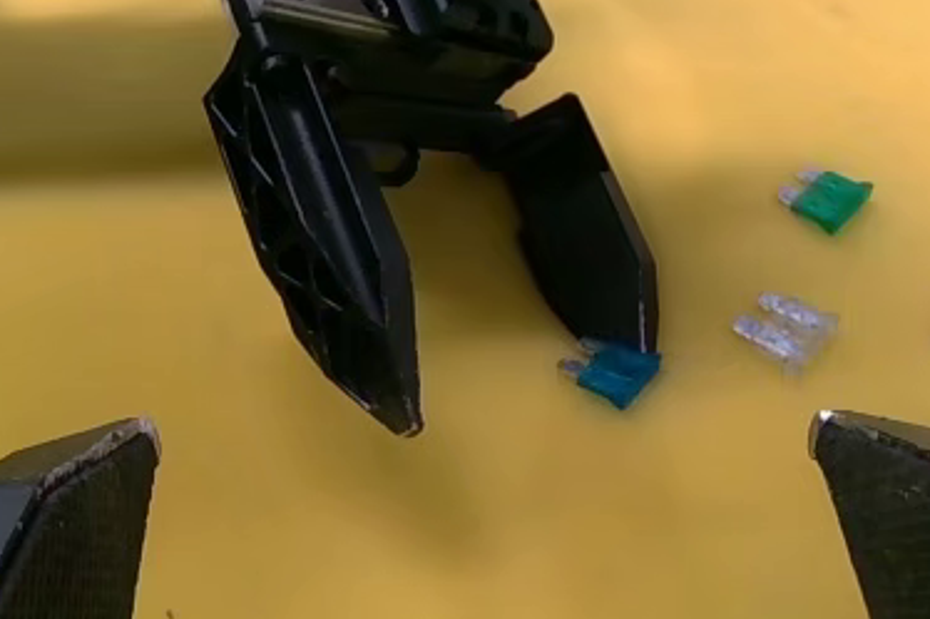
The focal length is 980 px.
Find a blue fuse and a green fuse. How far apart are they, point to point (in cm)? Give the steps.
Blue fuse: at (617, 371), depth ≈ 21.2 cm
Green fuse: at (829, 197), depth ≈ 24.5 cm
Offset across the image ≈ 7.5 cm
Depth offset = 24.5 - 21.2 = 3.3 cm
Distance = sqrt(offset across the image^2 + depth offset^2) = sqrt(7.5^2 + 3.3^2) = 8.2 cm
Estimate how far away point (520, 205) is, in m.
0.24
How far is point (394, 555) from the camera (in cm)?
19.4
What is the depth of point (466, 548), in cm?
19.5
